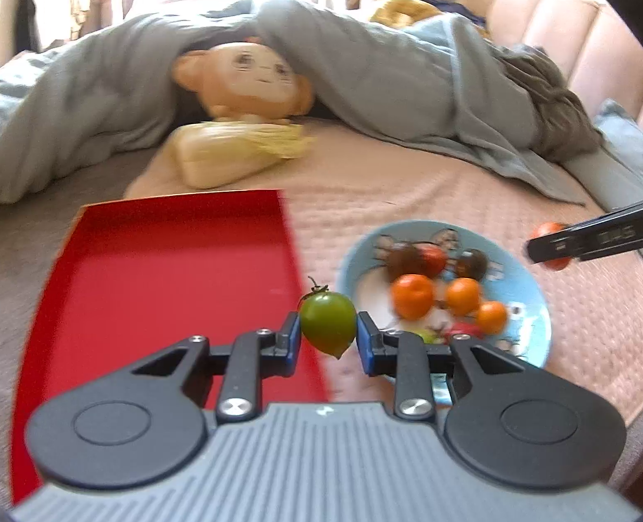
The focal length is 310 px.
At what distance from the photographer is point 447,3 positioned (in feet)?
3.246

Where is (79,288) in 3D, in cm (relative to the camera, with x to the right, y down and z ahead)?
(-24.0, 3.1, 23.4)

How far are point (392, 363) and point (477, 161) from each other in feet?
1.588

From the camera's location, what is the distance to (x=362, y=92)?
467 mm

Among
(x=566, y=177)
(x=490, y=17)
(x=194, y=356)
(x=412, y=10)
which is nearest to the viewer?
(x=194, y=356)

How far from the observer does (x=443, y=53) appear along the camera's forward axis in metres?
0.475

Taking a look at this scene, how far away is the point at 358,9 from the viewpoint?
1233 millimetres

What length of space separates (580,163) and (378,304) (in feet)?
2.139

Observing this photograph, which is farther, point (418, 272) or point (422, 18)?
point (422, 18)

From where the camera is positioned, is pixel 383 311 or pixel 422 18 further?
pixel 422 18

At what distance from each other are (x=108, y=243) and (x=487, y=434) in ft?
1.170

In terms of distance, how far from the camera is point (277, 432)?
5.4 cm

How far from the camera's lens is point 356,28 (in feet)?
1.469

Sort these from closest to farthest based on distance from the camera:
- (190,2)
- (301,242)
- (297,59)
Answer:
(301,242)
(297,59)
(190,2)

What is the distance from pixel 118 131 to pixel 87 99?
0.308 ft

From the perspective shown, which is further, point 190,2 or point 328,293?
point 190,2

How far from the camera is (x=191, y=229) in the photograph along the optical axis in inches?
12.10

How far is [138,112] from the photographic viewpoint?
0.415 metres

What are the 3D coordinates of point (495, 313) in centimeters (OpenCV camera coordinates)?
(14.9, 4.7, 23.1)

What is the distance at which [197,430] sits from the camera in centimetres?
5.2

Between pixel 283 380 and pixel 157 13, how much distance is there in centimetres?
66.4

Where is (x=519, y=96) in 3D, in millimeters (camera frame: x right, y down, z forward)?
(388, -315, 441)

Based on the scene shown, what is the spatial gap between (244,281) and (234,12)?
0.693 meters
